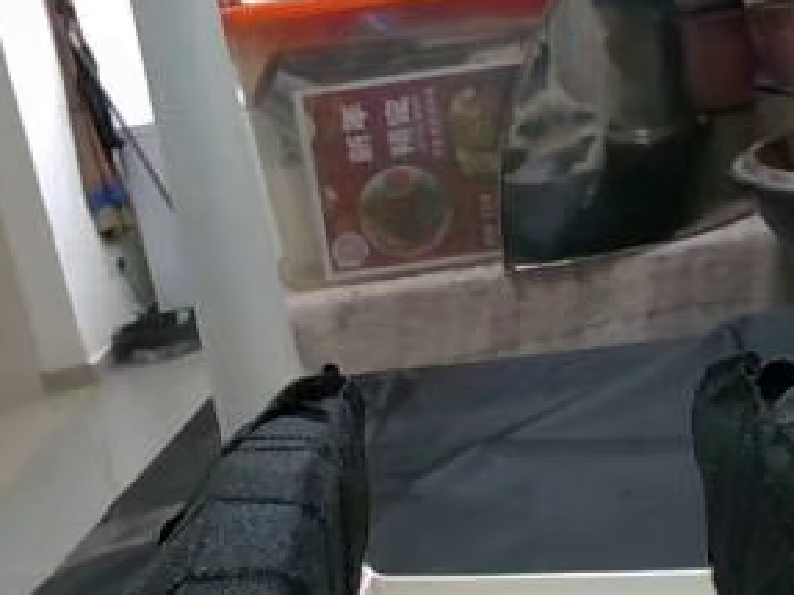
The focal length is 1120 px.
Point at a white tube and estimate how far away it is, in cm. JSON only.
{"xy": [214, 170], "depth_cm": 39.8}
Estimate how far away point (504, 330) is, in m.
1.07
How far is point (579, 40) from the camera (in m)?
1.05
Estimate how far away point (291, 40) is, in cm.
107.4
